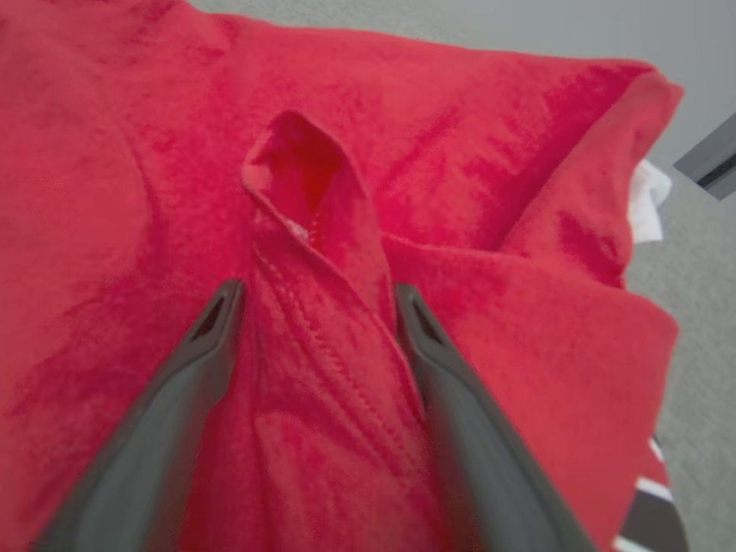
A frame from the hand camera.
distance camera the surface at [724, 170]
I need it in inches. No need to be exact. 17 inches
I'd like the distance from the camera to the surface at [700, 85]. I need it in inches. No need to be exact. 16 inches
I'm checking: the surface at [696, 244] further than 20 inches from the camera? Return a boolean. false
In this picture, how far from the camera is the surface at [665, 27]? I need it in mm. 391 millimetres
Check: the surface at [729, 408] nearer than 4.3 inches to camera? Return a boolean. false
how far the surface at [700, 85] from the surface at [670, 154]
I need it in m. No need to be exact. 0.08 metres
